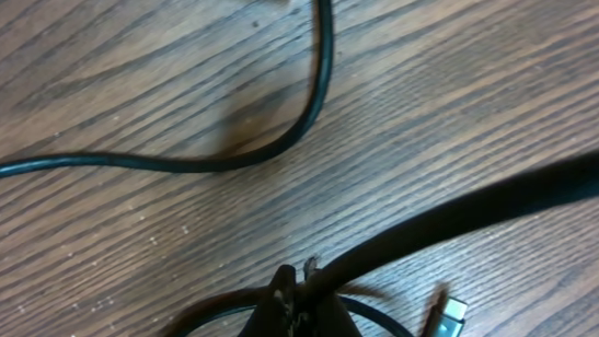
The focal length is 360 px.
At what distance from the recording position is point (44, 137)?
0.418 feet

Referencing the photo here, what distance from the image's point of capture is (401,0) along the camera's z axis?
121mm

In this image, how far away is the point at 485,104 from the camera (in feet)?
0.426

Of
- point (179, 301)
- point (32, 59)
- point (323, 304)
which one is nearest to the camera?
point (323, 304)

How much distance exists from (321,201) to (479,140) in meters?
0.064

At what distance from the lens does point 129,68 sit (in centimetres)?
12.3

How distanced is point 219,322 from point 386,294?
2.71 inches

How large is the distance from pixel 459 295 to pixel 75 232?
0.508 ft

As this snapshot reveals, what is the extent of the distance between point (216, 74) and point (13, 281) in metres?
0.112

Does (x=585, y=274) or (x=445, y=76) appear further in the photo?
(x=585, y=274)

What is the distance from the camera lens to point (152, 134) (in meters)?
0.129

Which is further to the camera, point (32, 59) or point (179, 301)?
point (179, 301)

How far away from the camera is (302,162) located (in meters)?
0.133

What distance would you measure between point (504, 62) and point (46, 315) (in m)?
0.201

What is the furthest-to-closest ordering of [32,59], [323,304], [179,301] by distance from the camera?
[179,301] → [32,59] → [323,304]

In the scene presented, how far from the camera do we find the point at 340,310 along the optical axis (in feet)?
0.228

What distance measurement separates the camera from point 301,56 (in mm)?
124

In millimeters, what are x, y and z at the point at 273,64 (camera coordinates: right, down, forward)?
(-9, -37, 124)

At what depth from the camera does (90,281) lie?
0.140 meters

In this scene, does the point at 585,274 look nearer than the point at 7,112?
No

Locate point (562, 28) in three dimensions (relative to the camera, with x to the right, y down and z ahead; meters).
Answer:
(0.096, -0.051, 0.125)

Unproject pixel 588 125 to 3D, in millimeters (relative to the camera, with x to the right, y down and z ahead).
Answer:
(112, -17, 133)

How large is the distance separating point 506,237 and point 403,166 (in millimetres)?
54
